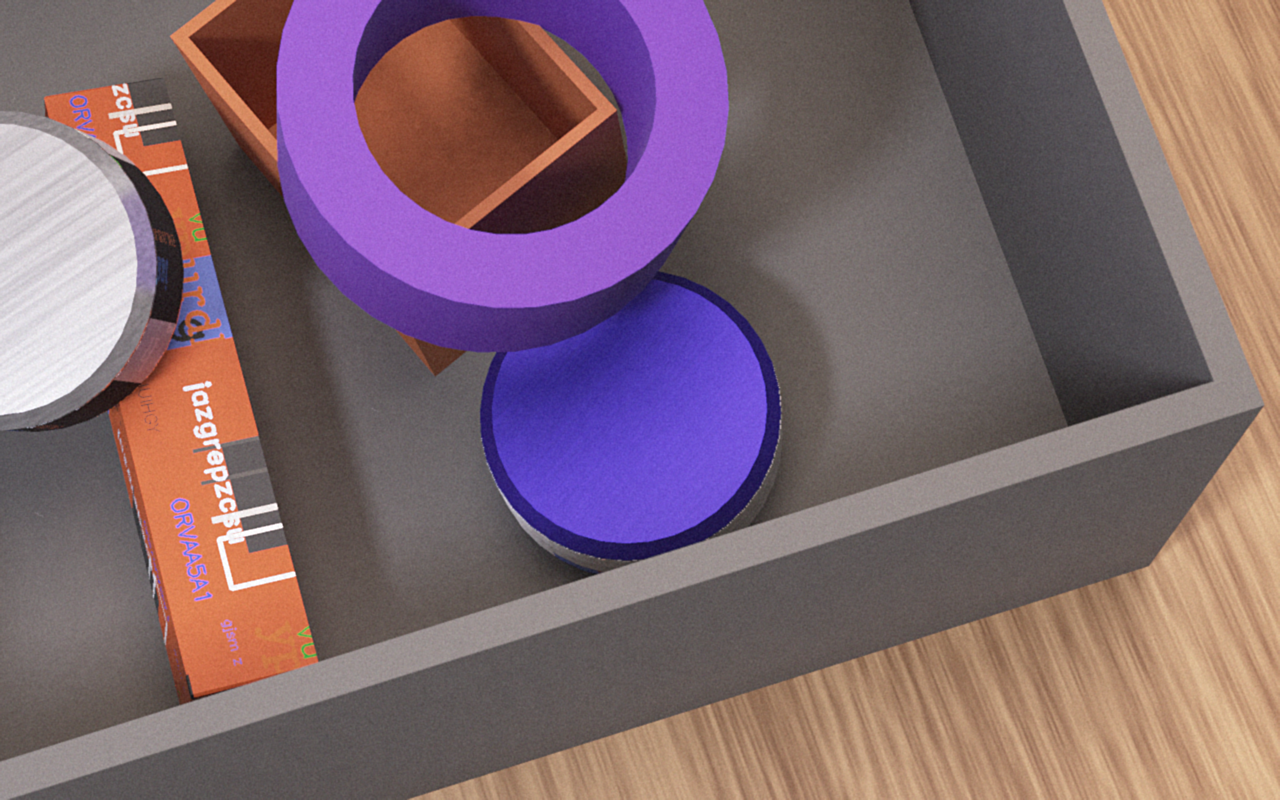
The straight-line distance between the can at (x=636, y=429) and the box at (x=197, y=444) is 12 centimeters.
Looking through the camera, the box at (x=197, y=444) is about 63 centimeters away.
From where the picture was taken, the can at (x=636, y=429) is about 63 centimeters away.
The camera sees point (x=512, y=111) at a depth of 69 centimeters.
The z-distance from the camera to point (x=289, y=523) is 67 centimeters.
